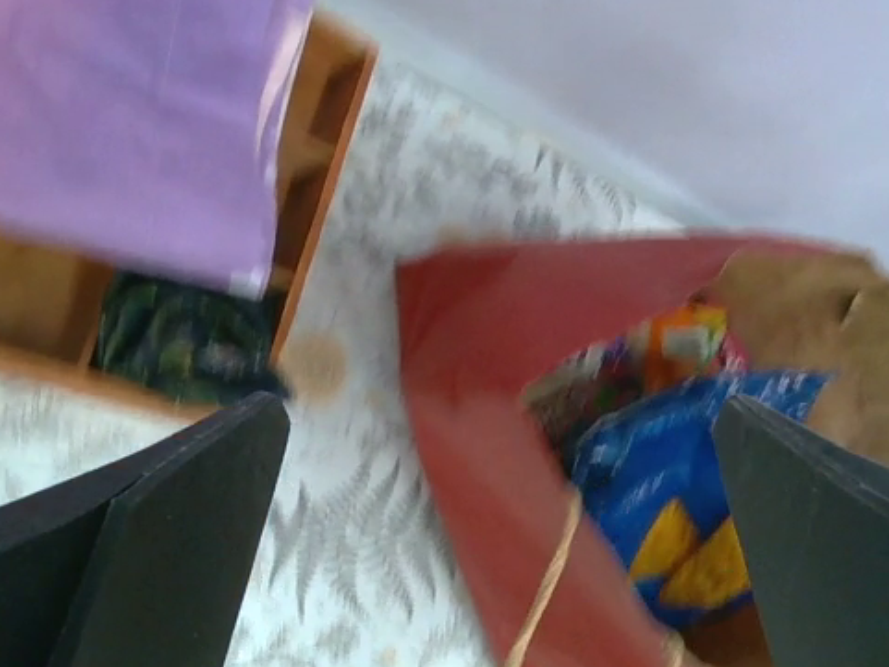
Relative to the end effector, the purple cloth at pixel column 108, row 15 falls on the left.
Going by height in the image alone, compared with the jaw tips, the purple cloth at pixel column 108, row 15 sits higher.
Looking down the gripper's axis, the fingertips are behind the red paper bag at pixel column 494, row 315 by 151 millimetres.
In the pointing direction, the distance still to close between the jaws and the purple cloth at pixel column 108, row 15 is 249 millimetres.
